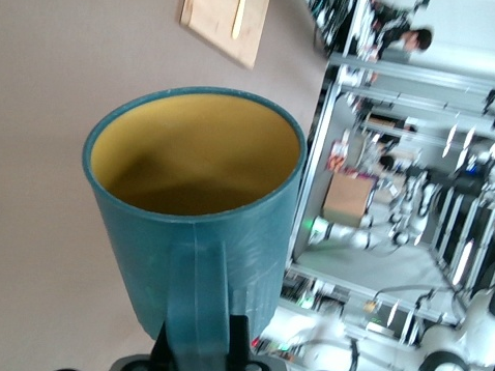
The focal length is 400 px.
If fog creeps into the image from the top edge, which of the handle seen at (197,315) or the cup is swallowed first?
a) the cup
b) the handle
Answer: a
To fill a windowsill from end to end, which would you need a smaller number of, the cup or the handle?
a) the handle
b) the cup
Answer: b
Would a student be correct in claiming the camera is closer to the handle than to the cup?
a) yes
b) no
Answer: a
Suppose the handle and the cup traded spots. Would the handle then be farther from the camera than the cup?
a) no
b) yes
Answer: b
